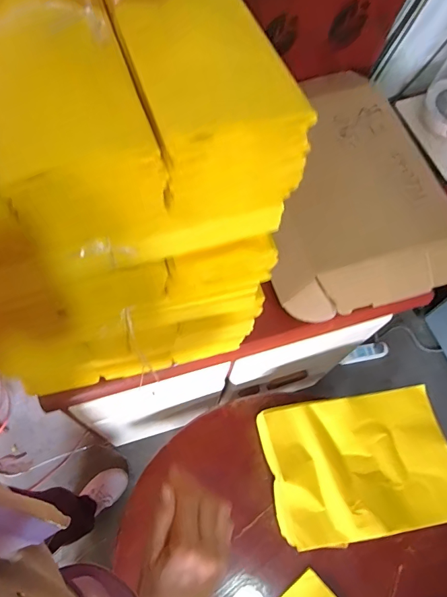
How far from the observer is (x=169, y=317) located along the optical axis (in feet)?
1.620

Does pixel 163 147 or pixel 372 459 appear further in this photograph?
pixel 372 459

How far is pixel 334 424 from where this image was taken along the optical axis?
0.787m

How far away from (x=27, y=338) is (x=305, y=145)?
1.138ft

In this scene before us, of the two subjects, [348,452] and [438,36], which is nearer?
[348,452]

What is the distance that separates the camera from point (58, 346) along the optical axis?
0.468 metres

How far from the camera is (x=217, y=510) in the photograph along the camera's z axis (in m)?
0.340

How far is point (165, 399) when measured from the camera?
2.777 feet

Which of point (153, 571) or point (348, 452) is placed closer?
point (153, 571)

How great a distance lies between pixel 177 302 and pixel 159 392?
14.90 inches

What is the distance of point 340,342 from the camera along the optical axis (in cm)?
90.9

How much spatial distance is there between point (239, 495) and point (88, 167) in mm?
706

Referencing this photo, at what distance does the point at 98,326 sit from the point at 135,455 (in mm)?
992

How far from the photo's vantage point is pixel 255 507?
29.78 inches

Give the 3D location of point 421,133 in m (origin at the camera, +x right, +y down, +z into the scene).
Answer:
(0.437, -0.352, 1.050)

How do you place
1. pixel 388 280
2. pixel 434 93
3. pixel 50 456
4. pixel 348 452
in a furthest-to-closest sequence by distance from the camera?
pixel 50 456, pixel 434 93, pixel 348 452, pixel 388 280

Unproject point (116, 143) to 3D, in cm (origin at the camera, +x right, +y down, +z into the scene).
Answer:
(-8.1, -10.9, 30.7)

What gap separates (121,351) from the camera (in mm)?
533

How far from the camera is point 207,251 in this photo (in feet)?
1.379

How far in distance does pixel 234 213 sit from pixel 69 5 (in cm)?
23.6

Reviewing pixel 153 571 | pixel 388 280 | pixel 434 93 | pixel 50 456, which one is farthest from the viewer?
pixel 50 456

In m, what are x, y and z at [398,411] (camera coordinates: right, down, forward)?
(0.356, 0.242, 0.819)

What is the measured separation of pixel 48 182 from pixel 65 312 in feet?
0.546
